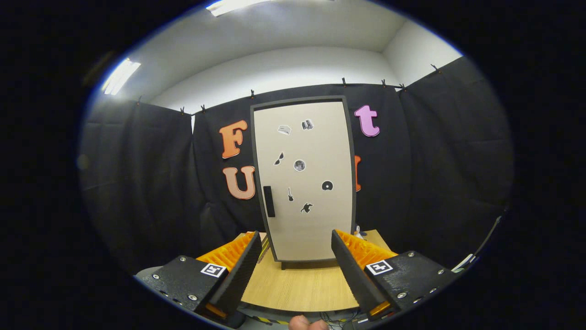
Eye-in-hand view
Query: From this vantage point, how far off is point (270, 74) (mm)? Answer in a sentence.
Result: Along the camera's viewing axis, point (270, 74) is 1180 mm out.
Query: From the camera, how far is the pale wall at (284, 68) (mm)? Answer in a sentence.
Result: The image puts the pale wall at (284, 68) at a depth of 1169 mm.
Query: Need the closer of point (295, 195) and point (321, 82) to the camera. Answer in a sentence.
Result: For point (295, 195) versus point (321, 82), closer to the camera is point (295, 195).
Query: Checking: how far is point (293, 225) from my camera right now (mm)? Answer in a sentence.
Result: Point (293, 225) is at a depth of 572 mm.
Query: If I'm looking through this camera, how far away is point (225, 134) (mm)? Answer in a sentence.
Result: Point (225, 134) has a depth from the camera of 1099 mm.
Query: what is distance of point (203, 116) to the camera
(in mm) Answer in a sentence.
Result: Measured from the camera, point (203, 116) is 1130 mm away.
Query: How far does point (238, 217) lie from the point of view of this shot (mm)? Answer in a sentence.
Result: Along the camera's viewing axis, point (238, 217) is 1144 mm out.
